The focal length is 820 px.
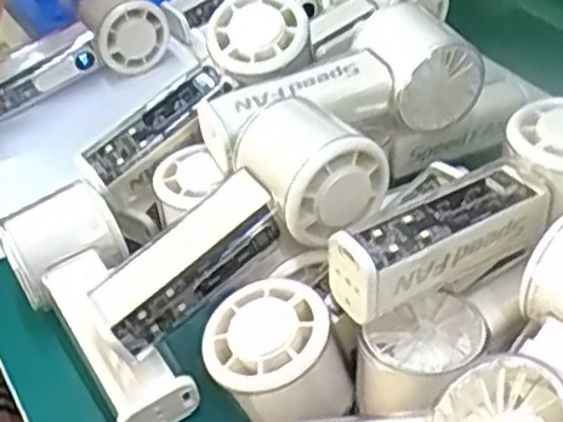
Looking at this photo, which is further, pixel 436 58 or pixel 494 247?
pixel 436 58

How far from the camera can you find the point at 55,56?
1.862ft

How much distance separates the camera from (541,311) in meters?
0.343

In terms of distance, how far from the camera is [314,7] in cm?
60.4

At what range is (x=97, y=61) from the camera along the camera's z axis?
0.595 m

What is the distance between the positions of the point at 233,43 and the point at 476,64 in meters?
0.132

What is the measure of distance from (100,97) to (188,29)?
93 millimetres

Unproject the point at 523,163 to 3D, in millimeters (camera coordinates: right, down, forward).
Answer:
(108, -21, 365)

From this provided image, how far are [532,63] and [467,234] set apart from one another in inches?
14.55

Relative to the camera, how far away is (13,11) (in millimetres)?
601

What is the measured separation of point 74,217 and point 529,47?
42.2 cm

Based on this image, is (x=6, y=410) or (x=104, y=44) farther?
(x=6, y=410)

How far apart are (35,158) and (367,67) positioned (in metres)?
0.248

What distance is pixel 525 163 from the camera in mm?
364

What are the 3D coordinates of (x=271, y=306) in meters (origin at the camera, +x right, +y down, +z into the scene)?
(-0.005, 0.042, 0.358)

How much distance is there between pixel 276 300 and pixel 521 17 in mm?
424

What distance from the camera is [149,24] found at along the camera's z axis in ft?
1.926

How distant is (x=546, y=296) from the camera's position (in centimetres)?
34.3

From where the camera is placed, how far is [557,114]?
1.239 feet

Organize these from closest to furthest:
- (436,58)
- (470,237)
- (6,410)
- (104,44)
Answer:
(470,237) < (436,58) < (104,44) < (6,410)

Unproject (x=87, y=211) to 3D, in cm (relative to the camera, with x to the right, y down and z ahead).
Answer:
(-10.3, 0.0, 43.2)

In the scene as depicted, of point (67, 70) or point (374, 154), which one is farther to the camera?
point (67, 70)

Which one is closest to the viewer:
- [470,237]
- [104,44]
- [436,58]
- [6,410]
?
[470,237]
